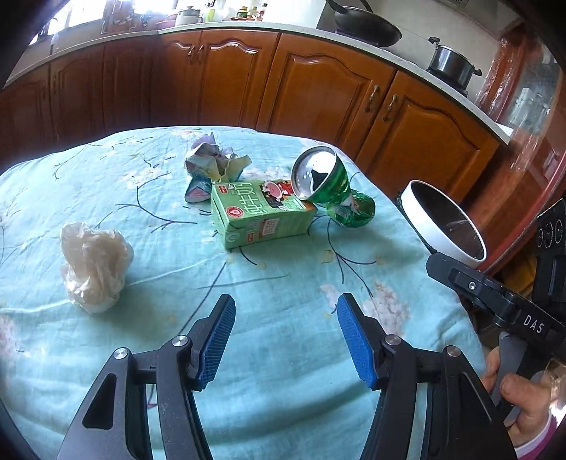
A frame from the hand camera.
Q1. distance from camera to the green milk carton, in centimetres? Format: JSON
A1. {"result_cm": 18.8}

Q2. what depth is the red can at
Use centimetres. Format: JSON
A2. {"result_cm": null}

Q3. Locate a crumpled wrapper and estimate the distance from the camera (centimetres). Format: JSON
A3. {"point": [212, 165], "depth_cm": 22.1}

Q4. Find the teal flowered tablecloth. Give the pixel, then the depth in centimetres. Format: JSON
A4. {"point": [283, 283], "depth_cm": 19.5}

